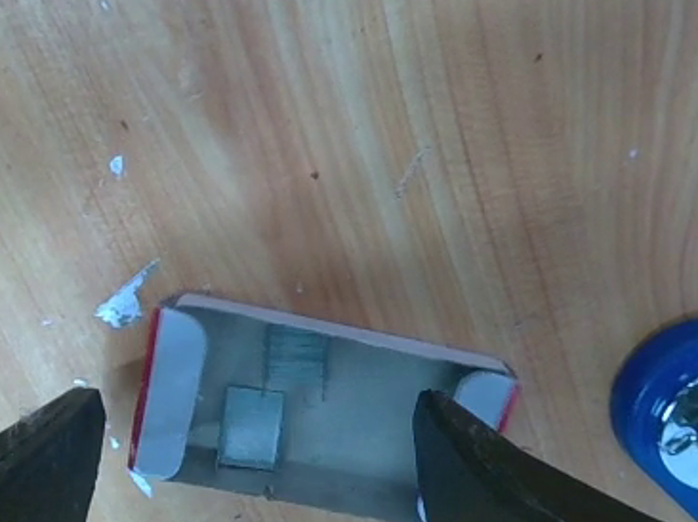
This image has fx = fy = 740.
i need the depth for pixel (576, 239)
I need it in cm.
14.8
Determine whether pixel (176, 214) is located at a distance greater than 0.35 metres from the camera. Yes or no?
No.
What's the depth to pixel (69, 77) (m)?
0.136
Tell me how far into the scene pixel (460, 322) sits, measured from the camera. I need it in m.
0.152
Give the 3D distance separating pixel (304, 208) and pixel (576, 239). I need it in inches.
2.1
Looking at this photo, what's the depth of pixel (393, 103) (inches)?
5.5
